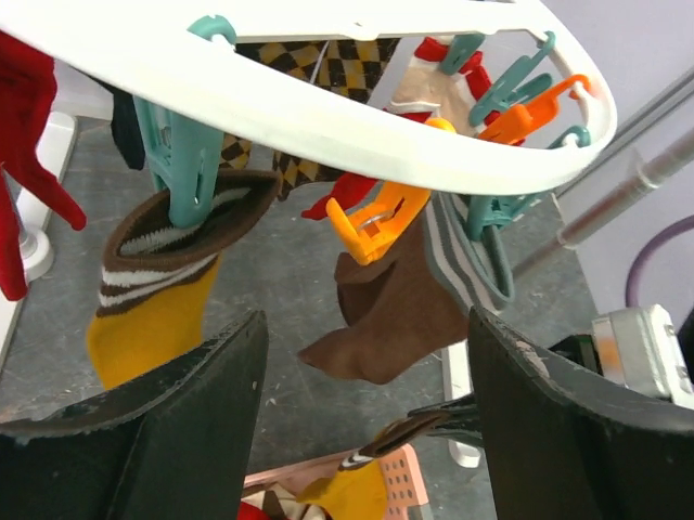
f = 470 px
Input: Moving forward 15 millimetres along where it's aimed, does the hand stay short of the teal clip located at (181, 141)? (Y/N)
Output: Y
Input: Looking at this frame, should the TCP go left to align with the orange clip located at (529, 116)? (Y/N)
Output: N
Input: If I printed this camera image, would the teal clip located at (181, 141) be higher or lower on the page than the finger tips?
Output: higher
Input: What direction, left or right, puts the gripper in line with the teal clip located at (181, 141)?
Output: left
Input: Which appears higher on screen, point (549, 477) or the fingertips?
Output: the fingertips
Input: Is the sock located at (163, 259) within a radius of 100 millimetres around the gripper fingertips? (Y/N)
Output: Y
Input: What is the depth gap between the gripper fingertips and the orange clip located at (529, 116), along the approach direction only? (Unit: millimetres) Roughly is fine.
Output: 132 millimetres
